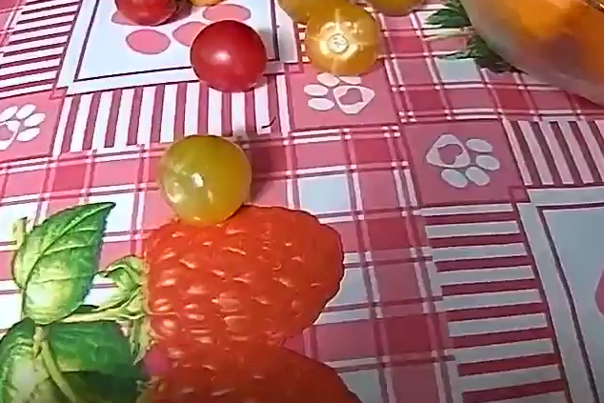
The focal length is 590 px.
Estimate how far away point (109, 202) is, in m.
0.145
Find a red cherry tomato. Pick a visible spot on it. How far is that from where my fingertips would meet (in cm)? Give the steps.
Where the fingertips would meet: pixel (300, 396), depth ≈ 13.1 cm
Red cherry tomato: pixel (229, 57), depth ≈ 15.3 cm
Forward = object depth - fingertip depth = 15.3 - 13.1 = 2.2 cm
Right of the fingertips ≈ -1.9 cm
Down from the fingertips ≈ -8.5 cm
Straight-line distance = √(forward² + right² + down²) = √(2.2² + (-1.9)² + (-8.5)²) = 9.0 cm
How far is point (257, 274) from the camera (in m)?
0.134
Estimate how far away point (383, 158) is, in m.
0.151
